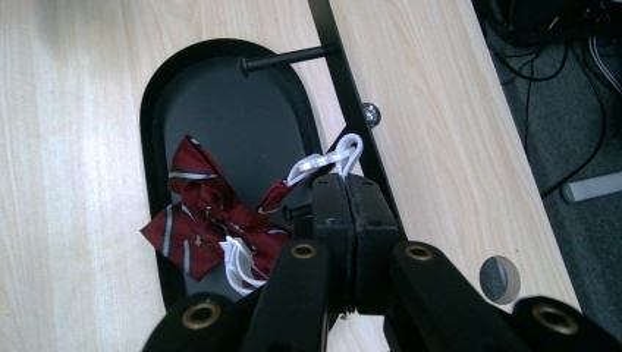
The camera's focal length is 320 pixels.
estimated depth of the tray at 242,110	323 millimeters
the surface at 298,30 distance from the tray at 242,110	117 millimeters
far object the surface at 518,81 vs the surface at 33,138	the surface at 518,81
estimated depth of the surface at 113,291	273 millimeters
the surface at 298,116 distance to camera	330 millimeters
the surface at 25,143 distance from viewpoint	285 millimeters
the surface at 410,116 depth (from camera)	358 millimeters
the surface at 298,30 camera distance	357 millimeters
